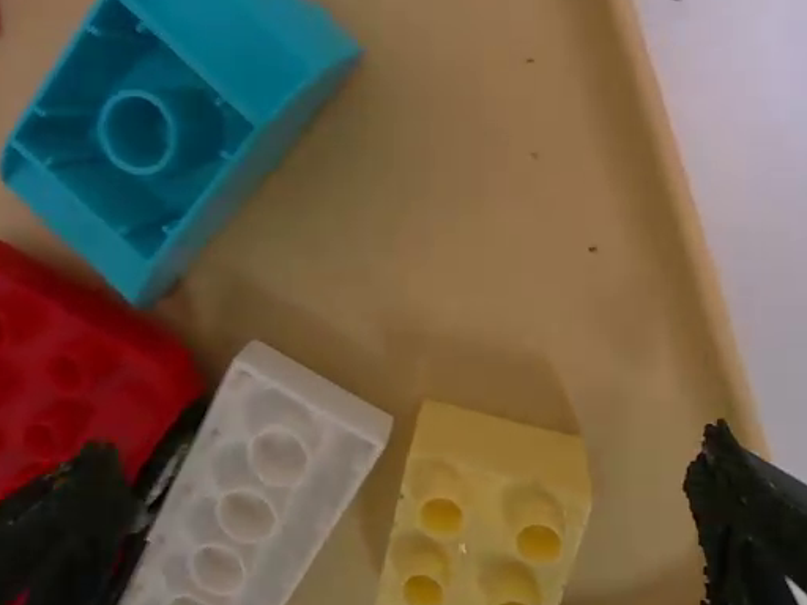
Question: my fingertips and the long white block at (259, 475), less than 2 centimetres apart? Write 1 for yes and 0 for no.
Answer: 0

